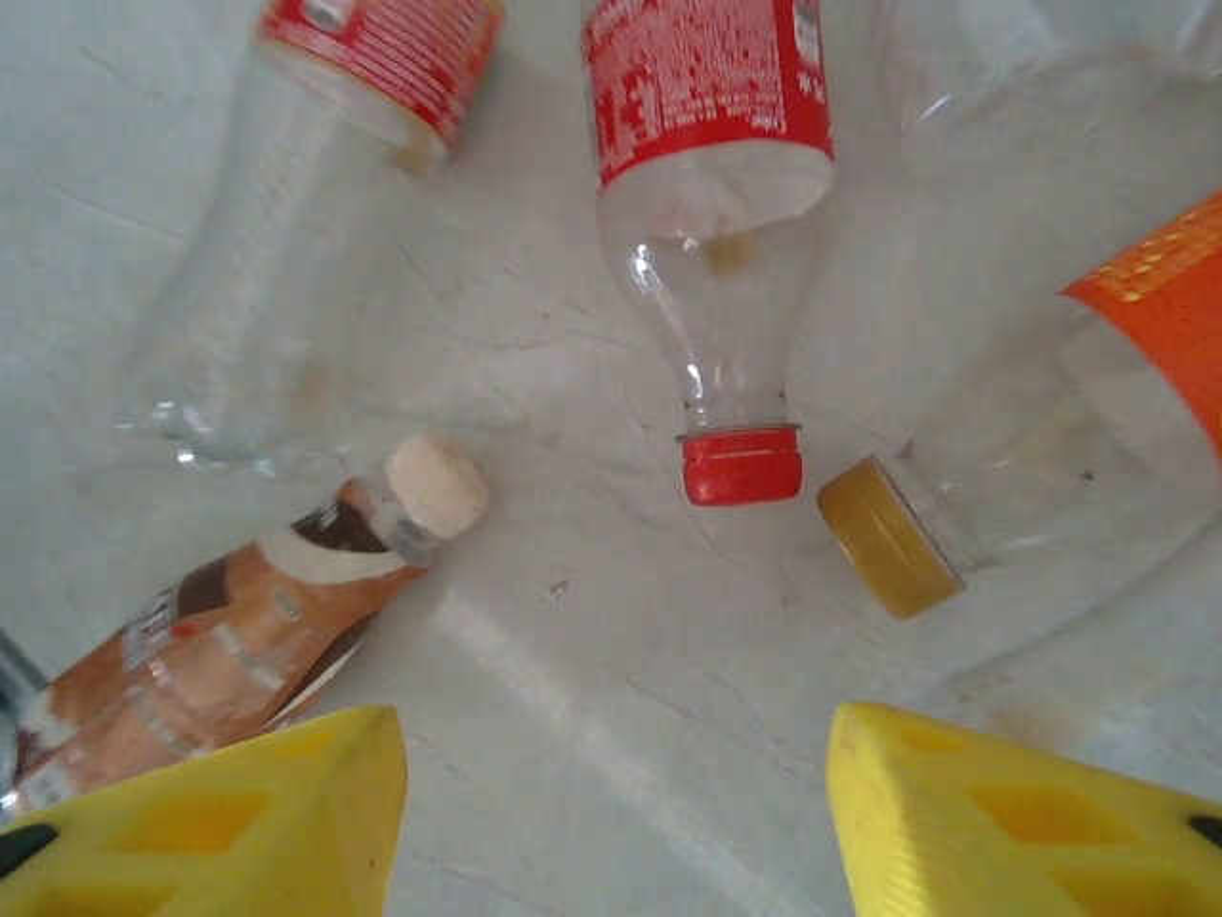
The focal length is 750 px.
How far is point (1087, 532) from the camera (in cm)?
17.7
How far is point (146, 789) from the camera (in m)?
0.07
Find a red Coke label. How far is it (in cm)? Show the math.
Pixel: (690, 75)
Opposite edges: (593, 94), (822, 65)
Apparent size = √((822 − 593)² + (94 − 65)²) = 231 px
True size ≈ 5.5 cm
Distance = focal length × true size ÷ apparent size = 750 × 5.5 ÷ 231 = 17.9 cm
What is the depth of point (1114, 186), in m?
0.20
